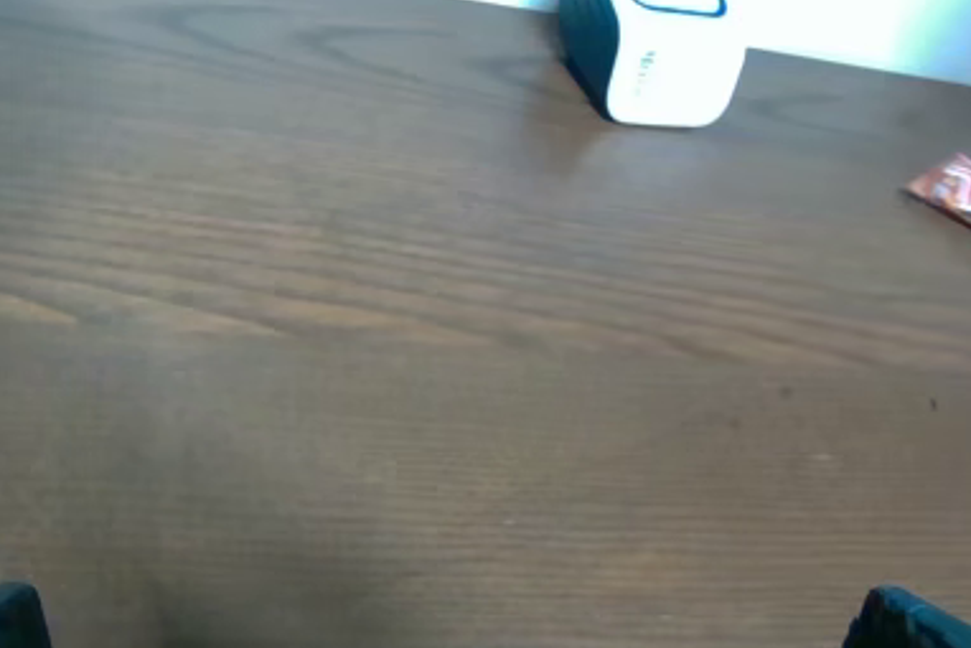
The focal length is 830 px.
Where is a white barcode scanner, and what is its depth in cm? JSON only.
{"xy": [654, 44], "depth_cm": 46.7}
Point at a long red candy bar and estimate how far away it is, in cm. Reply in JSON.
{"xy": [964, 191], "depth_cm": 52.7}
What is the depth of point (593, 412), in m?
0.33
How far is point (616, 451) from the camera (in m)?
0.32
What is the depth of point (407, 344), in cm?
33.1
